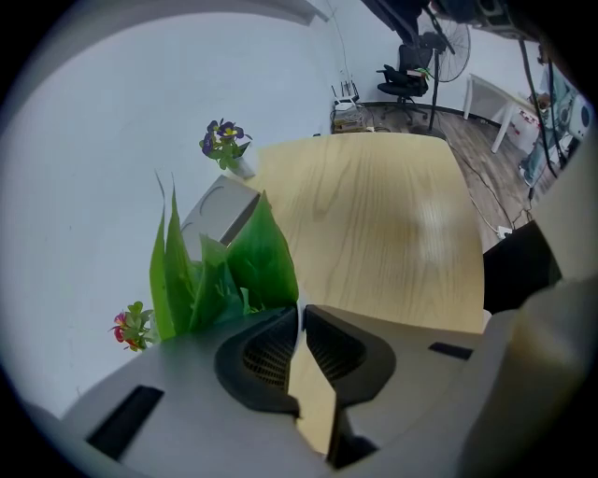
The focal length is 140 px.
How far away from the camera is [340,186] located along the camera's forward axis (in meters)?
0.238

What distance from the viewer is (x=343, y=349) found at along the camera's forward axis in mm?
62

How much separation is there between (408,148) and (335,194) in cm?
19.5

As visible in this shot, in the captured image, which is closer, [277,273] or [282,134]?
[277,273]

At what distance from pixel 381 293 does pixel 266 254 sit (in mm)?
149

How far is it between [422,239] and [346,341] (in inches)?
7.16

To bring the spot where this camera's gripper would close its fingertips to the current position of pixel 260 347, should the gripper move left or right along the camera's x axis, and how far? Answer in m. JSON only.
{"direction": "left", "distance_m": 0.028}

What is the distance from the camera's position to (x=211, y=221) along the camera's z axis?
0.839ft

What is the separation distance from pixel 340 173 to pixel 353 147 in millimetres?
85

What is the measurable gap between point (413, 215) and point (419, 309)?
13.1 centimetres

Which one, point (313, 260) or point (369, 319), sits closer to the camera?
point (369, 319)

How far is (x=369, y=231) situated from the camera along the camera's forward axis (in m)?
0.190

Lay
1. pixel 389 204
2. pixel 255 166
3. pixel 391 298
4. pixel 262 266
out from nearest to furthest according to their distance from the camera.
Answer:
pixel 262 266, pixel 391 298, pixel 389 204, pixel 255 166

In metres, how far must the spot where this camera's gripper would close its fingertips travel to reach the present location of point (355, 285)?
0.088

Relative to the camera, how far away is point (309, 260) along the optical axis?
205 mm

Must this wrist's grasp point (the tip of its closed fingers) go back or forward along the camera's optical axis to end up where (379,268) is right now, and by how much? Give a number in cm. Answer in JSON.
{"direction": "forward", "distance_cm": 5.6}

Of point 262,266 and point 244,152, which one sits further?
point 244,152

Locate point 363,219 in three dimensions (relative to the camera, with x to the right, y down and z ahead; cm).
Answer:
(9.7, -2.7, 19.9)

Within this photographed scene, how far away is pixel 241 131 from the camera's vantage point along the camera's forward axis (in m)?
0.256

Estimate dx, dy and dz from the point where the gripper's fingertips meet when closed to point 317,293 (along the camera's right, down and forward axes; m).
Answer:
(0.016, 0.022, 0.072)

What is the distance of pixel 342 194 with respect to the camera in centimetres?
23.0

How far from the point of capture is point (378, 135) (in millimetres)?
258

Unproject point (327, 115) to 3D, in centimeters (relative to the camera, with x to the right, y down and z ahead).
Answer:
(27.4, -120.3, 110.7)

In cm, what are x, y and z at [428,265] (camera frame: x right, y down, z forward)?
(16.7, 3.6, 14.3)

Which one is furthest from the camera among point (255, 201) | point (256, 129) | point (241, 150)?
point (256, 129)

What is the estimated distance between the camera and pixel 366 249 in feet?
0.596

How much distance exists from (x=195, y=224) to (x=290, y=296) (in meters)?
0.299
